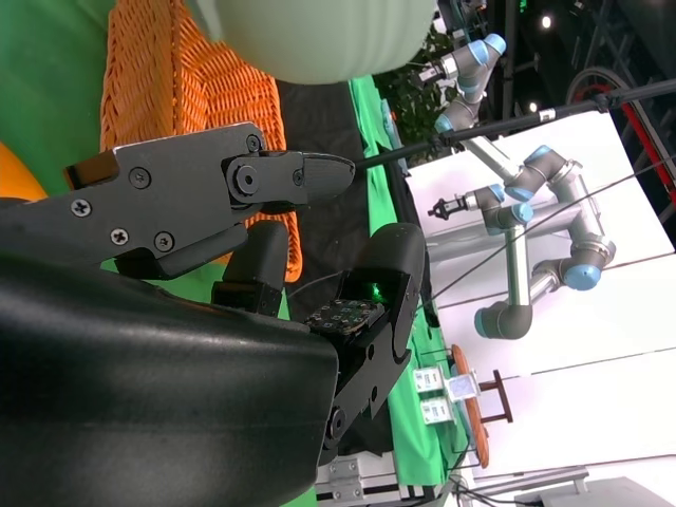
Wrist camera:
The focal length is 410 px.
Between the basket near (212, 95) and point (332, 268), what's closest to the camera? The basket near (212, 95) is in front.
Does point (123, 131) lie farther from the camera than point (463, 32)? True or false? False.
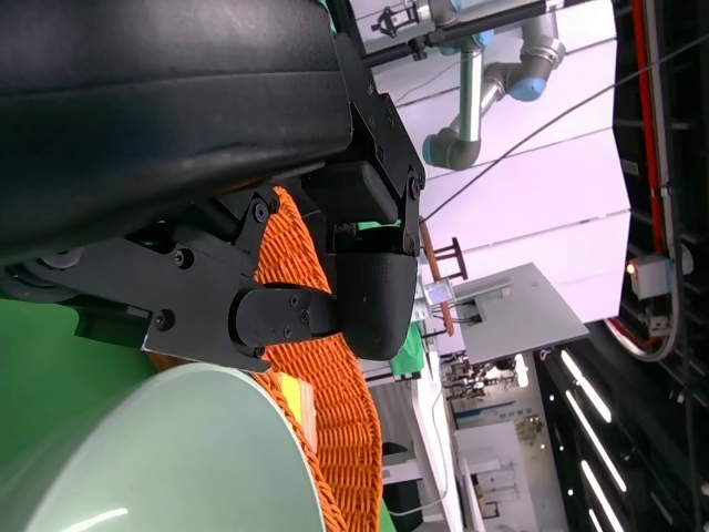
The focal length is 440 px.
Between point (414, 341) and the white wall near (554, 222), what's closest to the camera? Point (414, 341) is in front.
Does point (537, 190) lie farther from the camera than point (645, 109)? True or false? False.
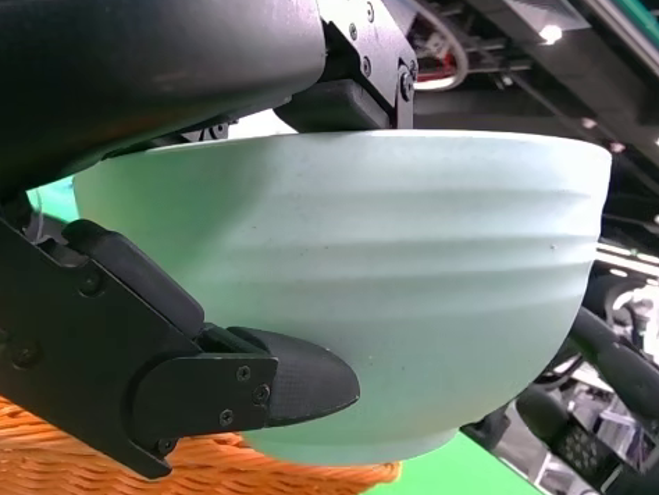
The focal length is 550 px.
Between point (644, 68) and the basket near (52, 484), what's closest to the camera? The basket near (52, 484) is in front.
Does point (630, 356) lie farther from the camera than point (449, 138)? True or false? True.
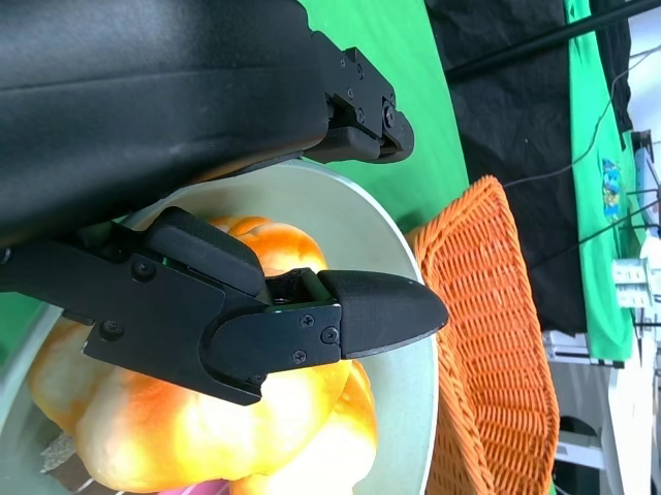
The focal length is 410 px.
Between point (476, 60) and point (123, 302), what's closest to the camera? Point (123, 302) is in front.
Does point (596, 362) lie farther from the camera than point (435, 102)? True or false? True.
